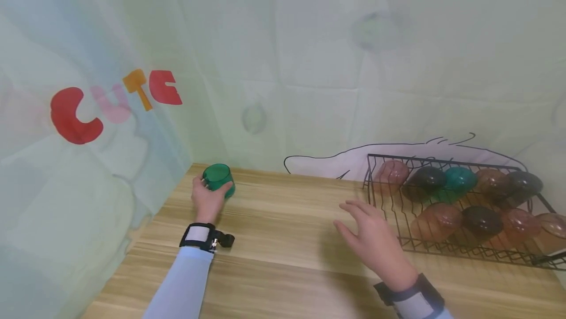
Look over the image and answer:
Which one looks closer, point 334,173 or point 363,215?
point 363,215

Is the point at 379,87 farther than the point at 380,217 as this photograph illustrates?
Yes

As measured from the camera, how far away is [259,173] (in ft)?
2.322

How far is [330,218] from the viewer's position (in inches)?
23.56

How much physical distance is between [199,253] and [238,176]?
0.309 m

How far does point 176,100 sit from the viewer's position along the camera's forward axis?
1.826 ft

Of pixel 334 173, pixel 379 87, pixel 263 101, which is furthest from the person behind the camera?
pixel 334 173

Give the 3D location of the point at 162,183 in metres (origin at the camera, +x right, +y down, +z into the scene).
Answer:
(-0.361, 0.074, 0.603)

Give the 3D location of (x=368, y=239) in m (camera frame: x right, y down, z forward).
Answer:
(0.129, 0.149, 0.365)

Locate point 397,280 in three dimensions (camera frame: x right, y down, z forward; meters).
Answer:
(0.162, 0.205, 0.331)

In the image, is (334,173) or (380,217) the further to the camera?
(334,173)

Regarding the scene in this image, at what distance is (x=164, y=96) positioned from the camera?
0.545 metres

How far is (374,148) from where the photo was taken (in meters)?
0.586

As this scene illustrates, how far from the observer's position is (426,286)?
0.333 meters

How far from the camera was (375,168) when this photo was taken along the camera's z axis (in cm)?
62.2

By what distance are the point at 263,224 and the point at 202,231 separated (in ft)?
0.565

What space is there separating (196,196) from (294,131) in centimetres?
29.7

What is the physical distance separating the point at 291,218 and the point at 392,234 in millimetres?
283

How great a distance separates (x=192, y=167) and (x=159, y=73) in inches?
13.55

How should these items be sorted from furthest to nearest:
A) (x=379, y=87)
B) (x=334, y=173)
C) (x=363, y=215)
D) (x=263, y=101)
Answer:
(x=334, y=173), (x=263, y=101), (x=379, y=87), (x=363, y=215)

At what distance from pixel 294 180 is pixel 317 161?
0.343ft

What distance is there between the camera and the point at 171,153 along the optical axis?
0.624 metres

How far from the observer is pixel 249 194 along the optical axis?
652 mm
